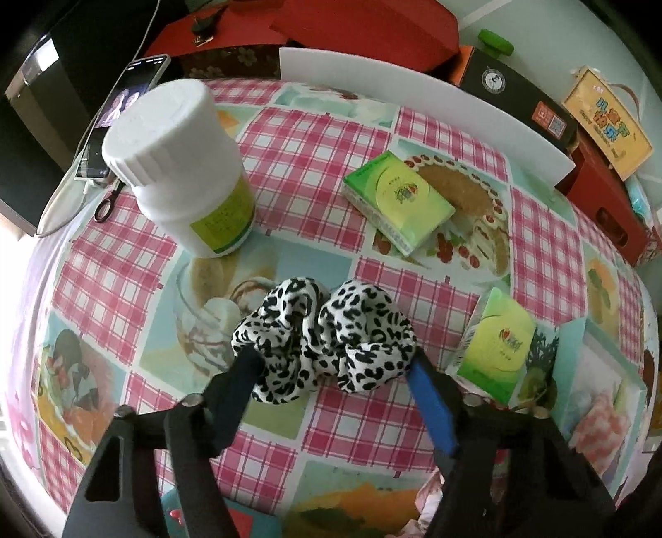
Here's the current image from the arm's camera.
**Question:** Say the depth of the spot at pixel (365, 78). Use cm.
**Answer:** 21.7 cm

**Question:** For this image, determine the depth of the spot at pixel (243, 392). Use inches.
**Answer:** 3.5 in

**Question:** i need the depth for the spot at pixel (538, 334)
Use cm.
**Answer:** 14.9 cm

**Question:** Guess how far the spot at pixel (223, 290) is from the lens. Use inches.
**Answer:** 5.8 in

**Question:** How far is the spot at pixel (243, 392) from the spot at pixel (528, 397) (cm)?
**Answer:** 19.4 cm

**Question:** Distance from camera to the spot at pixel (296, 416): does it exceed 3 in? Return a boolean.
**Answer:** true

